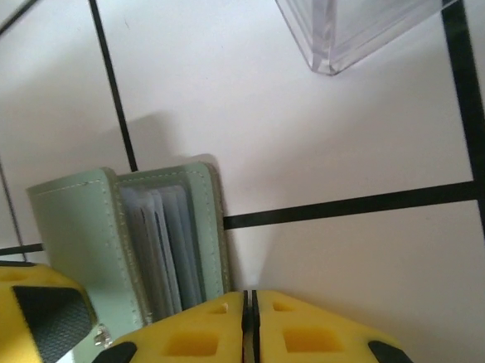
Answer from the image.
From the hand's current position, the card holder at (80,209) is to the left.
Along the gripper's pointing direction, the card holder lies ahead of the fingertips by 1.2 cm.
